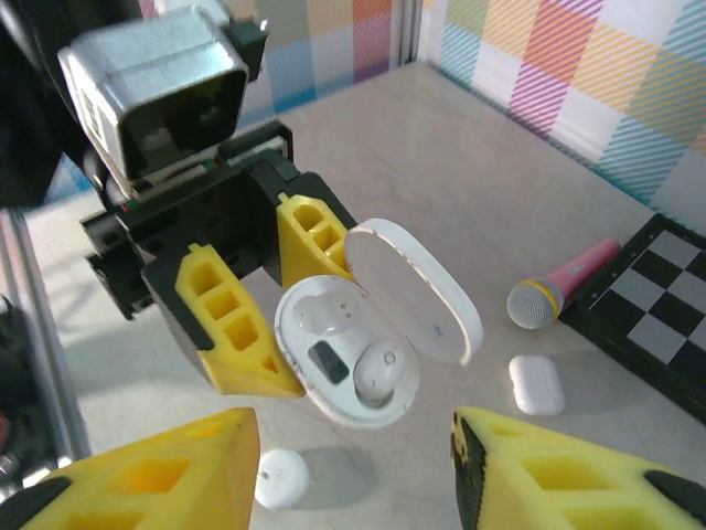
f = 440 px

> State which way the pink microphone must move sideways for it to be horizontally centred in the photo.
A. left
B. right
A
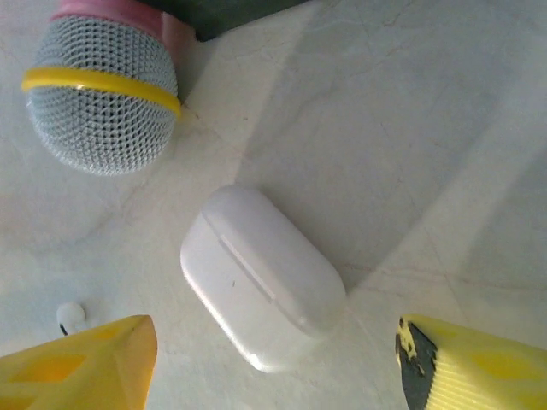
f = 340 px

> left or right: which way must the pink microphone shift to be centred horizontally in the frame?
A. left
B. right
B
